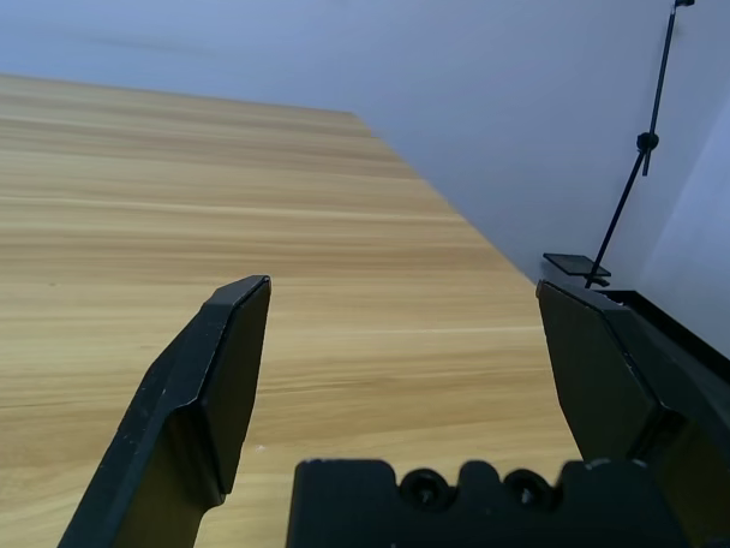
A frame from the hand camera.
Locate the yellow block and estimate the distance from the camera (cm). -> yellow block not found
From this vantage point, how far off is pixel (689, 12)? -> around 139.3 cm
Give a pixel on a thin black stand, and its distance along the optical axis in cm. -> (640, 138), 154.1 cm
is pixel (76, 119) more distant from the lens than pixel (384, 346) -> yes
